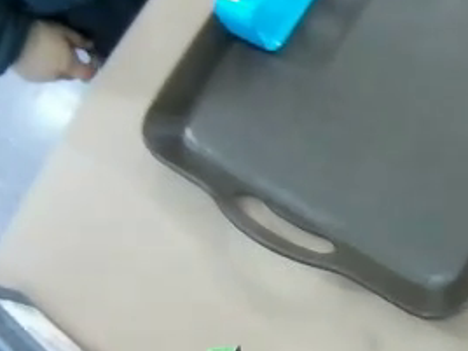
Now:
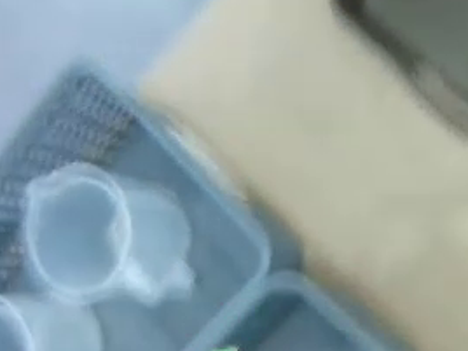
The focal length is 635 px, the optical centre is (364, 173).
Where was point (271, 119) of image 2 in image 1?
[110, 284]
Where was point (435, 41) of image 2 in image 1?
[258, 165]
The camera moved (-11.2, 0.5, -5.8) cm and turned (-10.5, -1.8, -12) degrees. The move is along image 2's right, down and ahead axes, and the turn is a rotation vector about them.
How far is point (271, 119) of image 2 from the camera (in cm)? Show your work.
Match in image 1: (110, 284)
Lens distortion: too large to triangulate
Depth by eye ≈ 54.1 cm
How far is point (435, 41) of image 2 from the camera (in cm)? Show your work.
Match in image 1: (258, 165)
Lens distortion: small
Corrected for the turn = (258, 165) rotated by (10.5, 1.8, 12) degrees = (293, 28)
Shift in x = 293 − 435 = -142 px
Pixels from centre = 293 − 364 = -71 px
Depth = (focal length × move right − pixels from centre × move ahead) ÷ shift = (635 × (-11.2) − (-71) × (-5.8)) ÷ (-142) = (-7112 − 411.8) ÷ (-142) = -7523.8 ÷ (-142) = 53.0 cm
